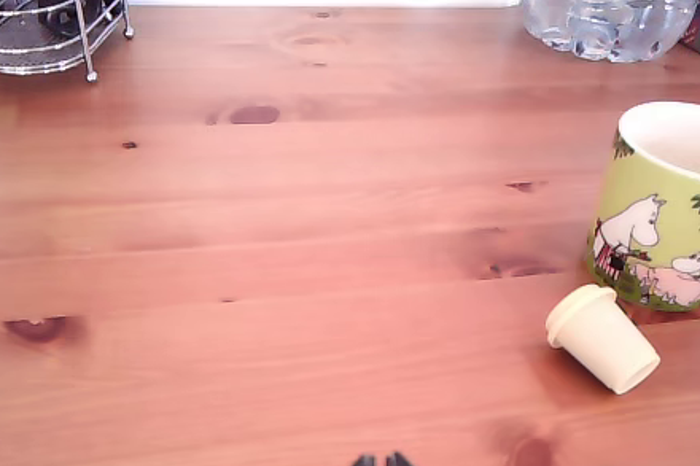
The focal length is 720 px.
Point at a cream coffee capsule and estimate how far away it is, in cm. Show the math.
Location: (600, 337)
Edge pixels: (566, 295), (631, 388)
Apparent size = sqrt((631 - 566)**2 + (388 - 295)**2) = 113 px
Real size ~ 4.9 cm
Depth = focal length * real size / apparent size = 720 * 4.9 / 113 = 31.2 cm
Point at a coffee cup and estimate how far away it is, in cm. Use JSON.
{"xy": [696, 205], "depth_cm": 32.8}
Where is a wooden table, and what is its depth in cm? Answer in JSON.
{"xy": [236, 248], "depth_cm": 38.6}
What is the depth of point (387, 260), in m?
0.39
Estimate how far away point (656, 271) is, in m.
0.36
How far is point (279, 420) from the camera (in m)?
0.30
